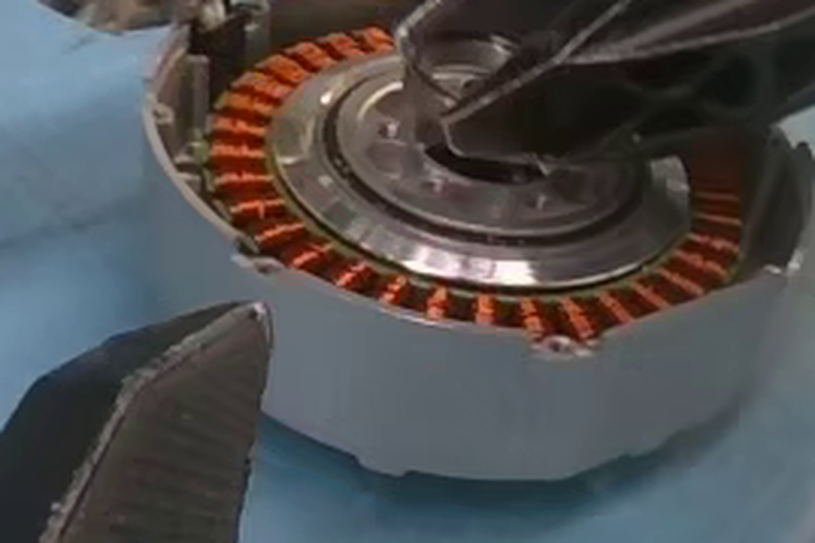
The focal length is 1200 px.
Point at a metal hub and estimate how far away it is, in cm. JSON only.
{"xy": [419, 210], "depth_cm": 15.4}
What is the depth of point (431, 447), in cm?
15.0
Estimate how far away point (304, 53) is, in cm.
18.2
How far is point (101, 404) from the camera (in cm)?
7.4
